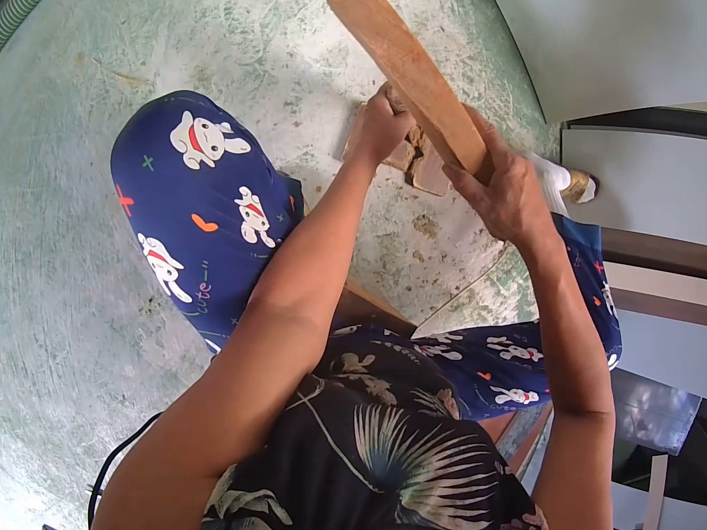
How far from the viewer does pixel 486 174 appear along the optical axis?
11.45 inches

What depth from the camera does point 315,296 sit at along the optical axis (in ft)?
1.03

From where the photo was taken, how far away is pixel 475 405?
44.2cm

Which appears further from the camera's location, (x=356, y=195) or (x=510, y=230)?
(x=356, y=195)

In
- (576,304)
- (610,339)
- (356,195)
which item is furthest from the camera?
(610,339)

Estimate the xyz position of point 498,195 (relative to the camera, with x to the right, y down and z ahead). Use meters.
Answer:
(0.132, -0.065, 0.281)

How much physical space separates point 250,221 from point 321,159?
1.142 ft

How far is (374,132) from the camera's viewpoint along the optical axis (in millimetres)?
380

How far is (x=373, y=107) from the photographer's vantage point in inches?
15.38

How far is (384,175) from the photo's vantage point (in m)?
0.61

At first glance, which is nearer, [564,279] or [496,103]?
[564,279]

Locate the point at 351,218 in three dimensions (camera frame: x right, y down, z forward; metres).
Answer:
(-0.002, -0.049, 0.355)

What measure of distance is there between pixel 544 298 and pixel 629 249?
595 millimetres

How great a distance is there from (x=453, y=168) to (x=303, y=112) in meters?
0.38

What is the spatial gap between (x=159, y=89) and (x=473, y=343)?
710 millimetres

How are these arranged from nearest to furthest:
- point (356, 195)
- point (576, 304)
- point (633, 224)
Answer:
point (576, 304), point (356, 195), point (633, 224)

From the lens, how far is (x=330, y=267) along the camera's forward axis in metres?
0.33

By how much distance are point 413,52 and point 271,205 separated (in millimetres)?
189

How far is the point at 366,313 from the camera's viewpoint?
0.54 metres

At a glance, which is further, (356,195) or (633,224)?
(633,224)

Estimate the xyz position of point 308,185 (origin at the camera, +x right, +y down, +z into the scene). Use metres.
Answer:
(-0.083, -0.145, 0.597)

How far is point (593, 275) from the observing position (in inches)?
18.06

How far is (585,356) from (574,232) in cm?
32.6
